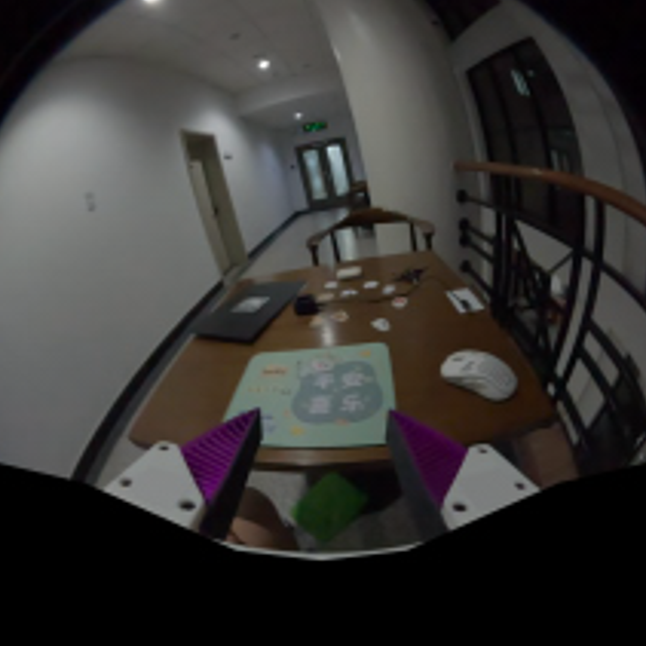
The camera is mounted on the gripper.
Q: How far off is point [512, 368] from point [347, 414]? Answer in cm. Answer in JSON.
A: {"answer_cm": 27.3}
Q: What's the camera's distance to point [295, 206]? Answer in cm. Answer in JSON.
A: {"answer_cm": 691.7}
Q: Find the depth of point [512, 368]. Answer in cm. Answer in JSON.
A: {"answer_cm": 34.2}
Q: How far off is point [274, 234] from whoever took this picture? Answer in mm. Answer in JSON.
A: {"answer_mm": 5383}
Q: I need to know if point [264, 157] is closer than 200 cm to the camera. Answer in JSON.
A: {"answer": false}
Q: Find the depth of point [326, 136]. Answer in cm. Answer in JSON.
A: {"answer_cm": 565.9}
